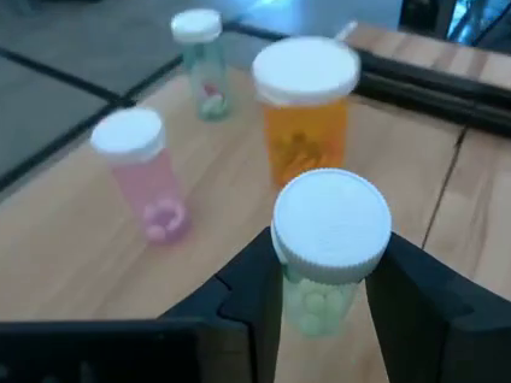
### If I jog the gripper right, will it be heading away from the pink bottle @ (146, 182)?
yes

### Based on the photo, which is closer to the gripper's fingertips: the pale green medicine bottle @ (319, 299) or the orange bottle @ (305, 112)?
the pale green medicine bottle

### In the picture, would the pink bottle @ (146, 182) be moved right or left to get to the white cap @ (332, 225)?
right

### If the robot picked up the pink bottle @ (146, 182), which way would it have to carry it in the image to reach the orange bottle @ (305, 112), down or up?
up

